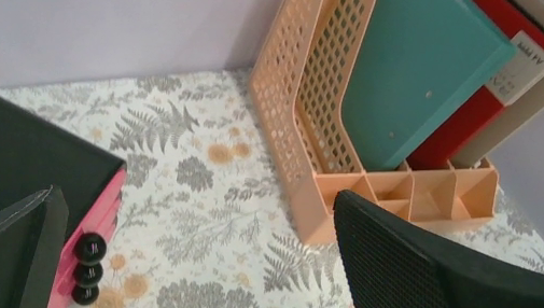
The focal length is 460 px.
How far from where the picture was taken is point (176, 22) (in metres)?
0.713

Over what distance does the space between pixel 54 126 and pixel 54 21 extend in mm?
240

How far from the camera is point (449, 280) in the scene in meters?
0.085

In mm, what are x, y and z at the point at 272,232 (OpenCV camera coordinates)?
(-3, 112, 682)

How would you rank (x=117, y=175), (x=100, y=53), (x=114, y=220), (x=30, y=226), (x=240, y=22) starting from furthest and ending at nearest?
(x=240, y=22), (x=100, y=53), (x=114, y=220), (x=117, y=175), (x=30, y=226)

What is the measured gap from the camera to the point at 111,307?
0.538 metres

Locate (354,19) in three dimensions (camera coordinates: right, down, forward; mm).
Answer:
(117, -195, 688)

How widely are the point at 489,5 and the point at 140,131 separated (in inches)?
20.64

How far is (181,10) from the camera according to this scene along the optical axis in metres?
0.698

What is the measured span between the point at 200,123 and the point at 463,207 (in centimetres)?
45.9

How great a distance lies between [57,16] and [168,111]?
227mm

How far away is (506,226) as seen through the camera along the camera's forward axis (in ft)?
2.804

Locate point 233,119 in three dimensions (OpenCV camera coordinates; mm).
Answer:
(-68, -60, 788)

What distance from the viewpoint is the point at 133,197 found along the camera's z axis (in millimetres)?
634

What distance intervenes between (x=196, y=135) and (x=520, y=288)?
0.685 m

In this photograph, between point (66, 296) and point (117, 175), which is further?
point (66, 296)

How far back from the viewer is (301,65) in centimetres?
69.6

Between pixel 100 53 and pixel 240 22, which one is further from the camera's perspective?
pixel 240 22

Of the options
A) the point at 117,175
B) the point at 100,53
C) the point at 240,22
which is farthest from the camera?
the point at 240,22

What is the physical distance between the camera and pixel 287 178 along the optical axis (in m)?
0.725

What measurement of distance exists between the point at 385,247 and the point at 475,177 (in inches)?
28.91

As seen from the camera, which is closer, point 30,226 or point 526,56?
point 30,226

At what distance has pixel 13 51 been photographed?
617 millimetres
